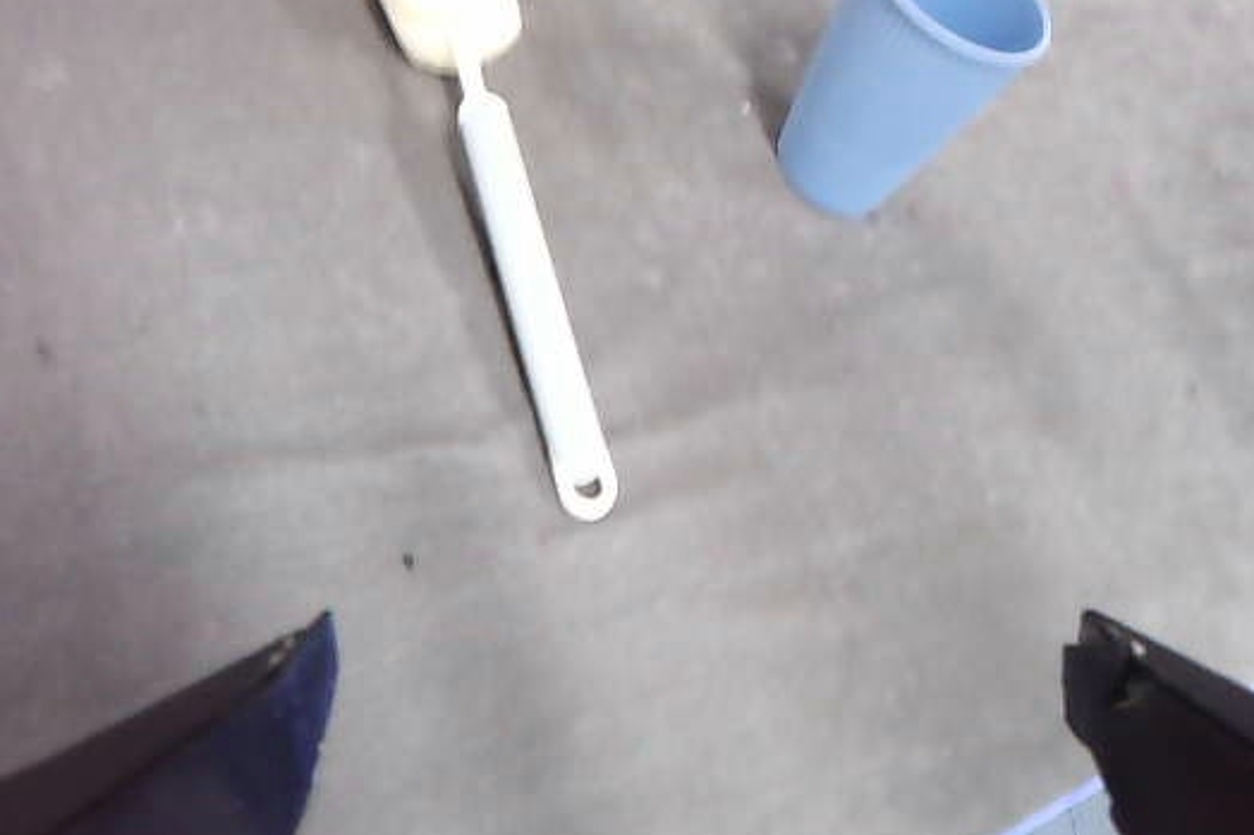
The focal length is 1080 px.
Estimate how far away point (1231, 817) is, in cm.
10.1
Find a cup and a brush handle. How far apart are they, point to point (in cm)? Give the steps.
Cup: at (898, 22), depth ≈ 39.7 cm
Brush handle: at (527, 273), depth ≈ 38.1 cm
Offset in the image plane ≈ 16.2 cm
Depth offset = 39.7 - 38.1 = 1.6 cm
Straight-line distance = √(offset in the image plane² + depth offset²) = √(16.2² + 1.6²) = 16.3 cm
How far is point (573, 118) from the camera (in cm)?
46.1
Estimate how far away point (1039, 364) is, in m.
0.50
